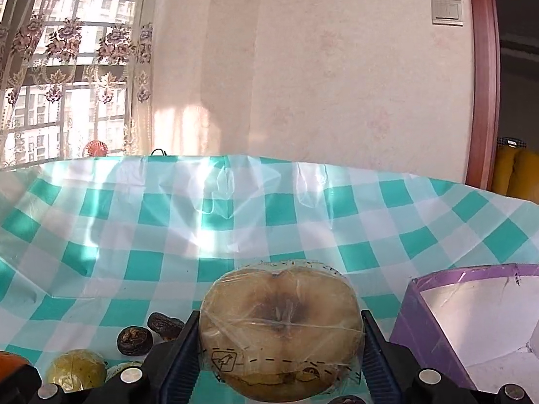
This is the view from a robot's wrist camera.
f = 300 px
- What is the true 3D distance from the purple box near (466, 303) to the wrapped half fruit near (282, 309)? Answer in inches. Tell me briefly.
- Around 9 inches.
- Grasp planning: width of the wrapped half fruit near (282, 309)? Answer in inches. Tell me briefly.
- 2 inches
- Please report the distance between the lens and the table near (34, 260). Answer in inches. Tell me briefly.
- Estimated at 13 inches.
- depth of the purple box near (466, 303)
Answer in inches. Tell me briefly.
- Somewhere near 10 inches.
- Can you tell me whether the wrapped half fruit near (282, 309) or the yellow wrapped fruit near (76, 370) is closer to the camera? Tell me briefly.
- The wrapped half fruit is nearer the lens.
